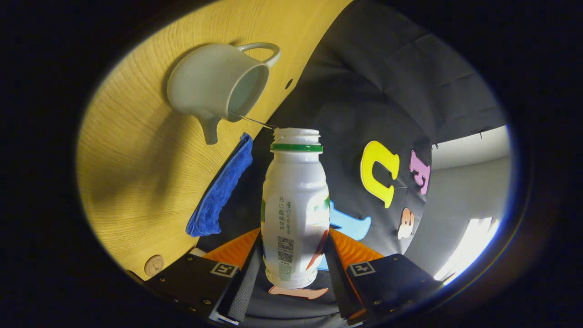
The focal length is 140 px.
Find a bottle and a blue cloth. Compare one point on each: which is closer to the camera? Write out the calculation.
Bottle: at (296, 197), depth ≈ 8.4 cm
Blue cloth: at (203, 222), depth ≈ 31.0 cm
Comparison: 8.4 < 31.0
Closer to the camera: bottle
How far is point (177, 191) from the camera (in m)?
0.189
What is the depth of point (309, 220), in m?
0.087
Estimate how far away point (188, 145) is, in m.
0.169
